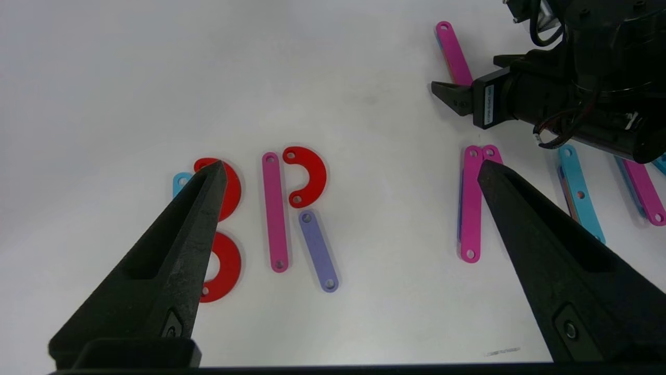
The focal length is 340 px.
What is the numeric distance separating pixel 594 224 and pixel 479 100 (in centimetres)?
19.1

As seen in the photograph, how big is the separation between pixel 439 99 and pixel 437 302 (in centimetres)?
23.4

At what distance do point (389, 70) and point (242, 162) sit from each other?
0.212m

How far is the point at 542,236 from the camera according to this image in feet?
0.288

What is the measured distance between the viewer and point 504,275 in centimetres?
35.3

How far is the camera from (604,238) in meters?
0.361

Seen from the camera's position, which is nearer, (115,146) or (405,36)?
(115,146)

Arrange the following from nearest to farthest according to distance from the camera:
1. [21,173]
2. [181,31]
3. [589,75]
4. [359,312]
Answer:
[589,75]
[359,312]
[21,173]
[181,31]

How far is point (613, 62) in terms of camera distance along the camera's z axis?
0.744 feet

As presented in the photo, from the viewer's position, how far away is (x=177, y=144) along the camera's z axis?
0.377 metres

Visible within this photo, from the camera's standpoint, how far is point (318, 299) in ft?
1.112

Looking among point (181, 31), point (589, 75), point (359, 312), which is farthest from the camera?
point (181, 31)

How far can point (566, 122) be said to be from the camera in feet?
0.923

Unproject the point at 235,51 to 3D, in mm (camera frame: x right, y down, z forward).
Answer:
(-116, -165, 414)

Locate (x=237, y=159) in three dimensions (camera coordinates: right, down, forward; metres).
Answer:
(-0.103, -0.028, 0.375)

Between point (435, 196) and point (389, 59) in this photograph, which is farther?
point (389, 59)

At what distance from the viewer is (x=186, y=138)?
0.380m

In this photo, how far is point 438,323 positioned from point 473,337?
3.7 centimetres

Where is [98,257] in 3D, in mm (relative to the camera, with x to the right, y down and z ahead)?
(-237, 74, 341)

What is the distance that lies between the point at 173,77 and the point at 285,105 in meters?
0.140

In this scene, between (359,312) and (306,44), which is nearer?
(359,312)

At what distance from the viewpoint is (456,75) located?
1.349 ft

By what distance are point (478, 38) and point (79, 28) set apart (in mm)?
506
